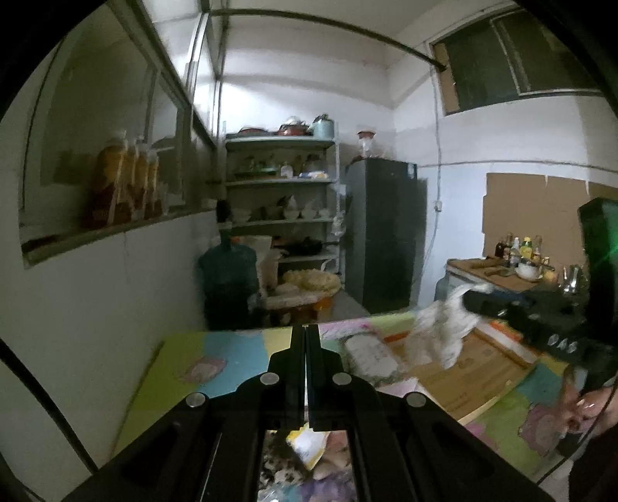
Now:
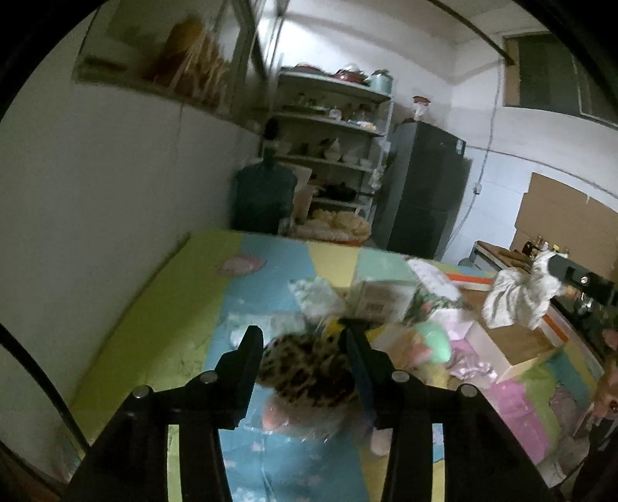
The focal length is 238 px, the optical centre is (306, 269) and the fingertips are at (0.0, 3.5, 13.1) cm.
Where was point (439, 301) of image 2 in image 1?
[372, 380]
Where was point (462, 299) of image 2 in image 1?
[398, 371]
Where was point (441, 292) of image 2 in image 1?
[375, 371]
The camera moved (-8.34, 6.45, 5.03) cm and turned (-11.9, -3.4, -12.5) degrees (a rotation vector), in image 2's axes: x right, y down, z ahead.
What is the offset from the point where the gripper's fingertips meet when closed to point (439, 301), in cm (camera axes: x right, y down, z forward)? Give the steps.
Same point in image 1: (372, 380)
Lens distortion: too large to triangulate
Depth by eye ≈ 24.6 cm
Right of the camera ≈ 15.5 cm
Down from the camera ≈ 3.7 cm
Offset = (right, down, depth) - fingertips = (15.5, 3.7, 24.6) - (0.0, 3.5, 13.1) = (15.5, 0.2, 11.5) cm
Is that point where the fingertips would close? no
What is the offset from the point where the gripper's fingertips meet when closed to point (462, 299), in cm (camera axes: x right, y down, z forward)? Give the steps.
Same point in image 1: (398, 371)
Lens distortion: too large to triangulate
Depth by eye ≈ 25.7 cm
Right of the camera ≈ 20.1 cm
Down from the camera ≈ 3.8 cm
Offset = (right, down, depth) - fingertips = (20.1, 3.8, 25.7) - (0.0, 3.5, 13.1) = (20.1, 0.3, 12.6) cm
Is that point where the fingertips would close? no
